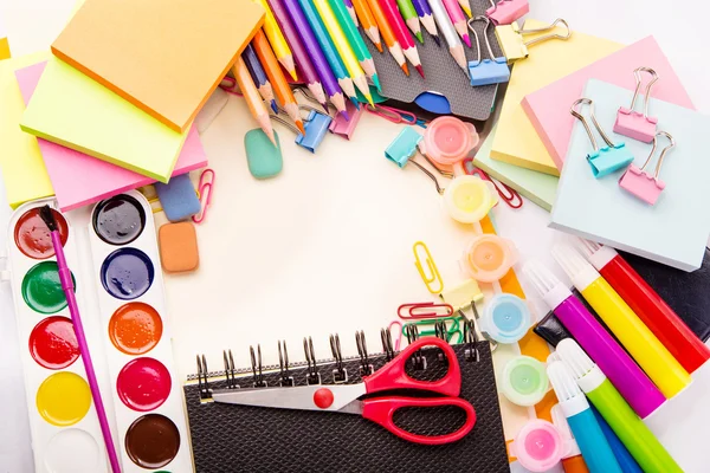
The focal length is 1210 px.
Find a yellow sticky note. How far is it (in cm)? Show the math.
Position in the image: (99, 123)
Edges: (34, 91), (175, 161)
Span in pixels = sqrt((175 - 34)**2 + (161 - 91)**2) = 157 px
Real span ~ 7.8 cm
Depth = focal length * real span / span in pixels = 1210 * 7.8 / 157 = 60.1 cm
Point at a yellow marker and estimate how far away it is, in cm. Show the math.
Position in the image: (624, 323)
Edges: (556, 245), (681, 390)
Span in pixels = sqrt((681 - 556)**2 + (390 - 245)**2) = 191 px
Real span ~ 9.7 cm
Depth = focal length * real span / span in pixels = 1210 * 9.7 / 191 = 61.5 cm
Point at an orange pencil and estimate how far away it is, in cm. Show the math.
Position in the image: (277, 78)
Edges: (257, 30), (303, 134)
Span in pixels = sqrt((303 - 257)**2 + (134 - 30)**2) = 114 px
Real span ~ 5.9 cm
Depth = focal length * real span / span in pixels = 1210 * 5.9 / 114 = 62.6 cm
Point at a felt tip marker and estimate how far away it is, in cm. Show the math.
Position in the image: (595, 341)
Edges: (528, 263), (654, 409)
Span in pixels = sqrt((654 - 528)**2 + (409 - 263)**2) = 193 px
Real span ~ 9.9 cm
Depth = focal length * real span / span in pixels = 1210 * 9.9 / 193 = 62.1 cm
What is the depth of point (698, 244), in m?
0.61
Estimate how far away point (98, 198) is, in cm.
61.1
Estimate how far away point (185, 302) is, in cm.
62.5
